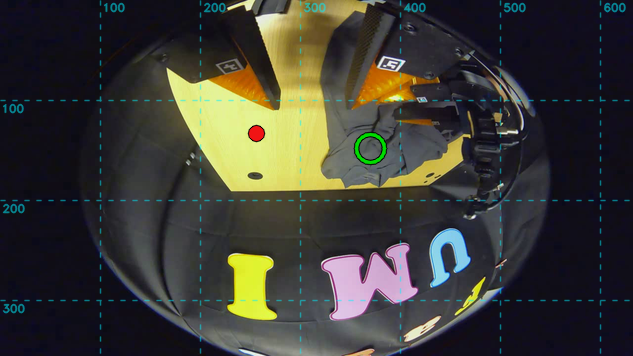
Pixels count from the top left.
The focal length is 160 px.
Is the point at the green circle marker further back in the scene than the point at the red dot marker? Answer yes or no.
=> yes
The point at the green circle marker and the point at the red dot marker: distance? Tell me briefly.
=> Roughly 12.0 inches.
